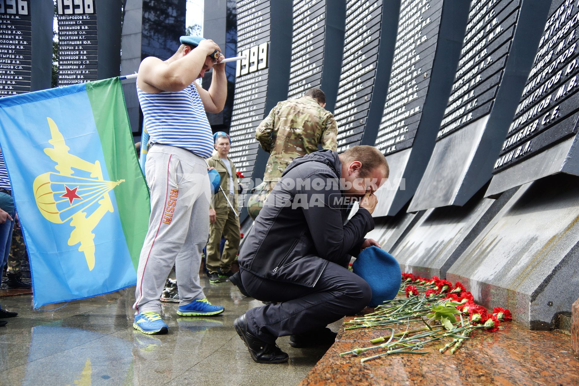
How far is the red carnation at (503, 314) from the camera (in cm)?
213.3
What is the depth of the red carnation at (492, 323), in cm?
199.0
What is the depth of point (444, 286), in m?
2.824
